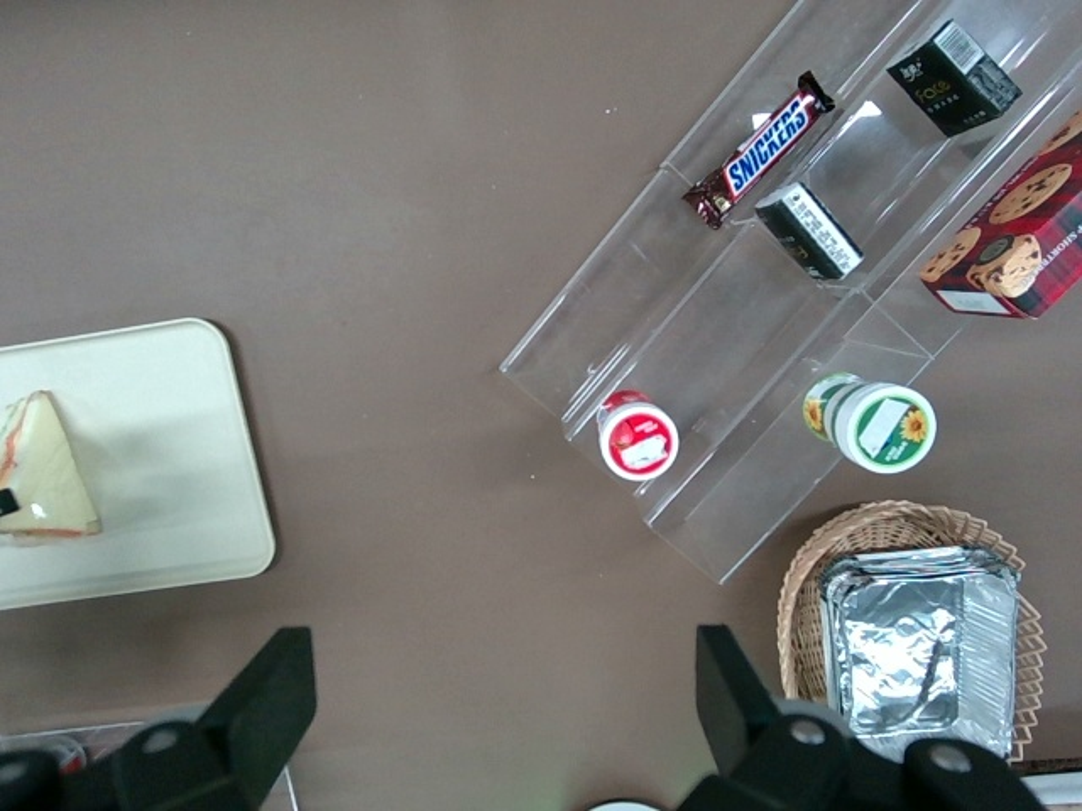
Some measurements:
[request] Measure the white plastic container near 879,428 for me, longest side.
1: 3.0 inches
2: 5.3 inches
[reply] 1
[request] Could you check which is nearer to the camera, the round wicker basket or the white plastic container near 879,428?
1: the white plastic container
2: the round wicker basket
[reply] 1
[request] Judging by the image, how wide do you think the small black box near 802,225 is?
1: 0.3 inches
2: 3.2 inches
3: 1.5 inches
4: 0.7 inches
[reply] 3
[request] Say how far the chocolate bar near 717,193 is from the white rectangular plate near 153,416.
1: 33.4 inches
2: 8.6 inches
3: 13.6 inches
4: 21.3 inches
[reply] 4
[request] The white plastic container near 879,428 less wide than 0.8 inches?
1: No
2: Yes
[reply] 1
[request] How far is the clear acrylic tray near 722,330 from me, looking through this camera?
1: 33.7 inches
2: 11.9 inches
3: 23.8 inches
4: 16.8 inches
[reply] 3
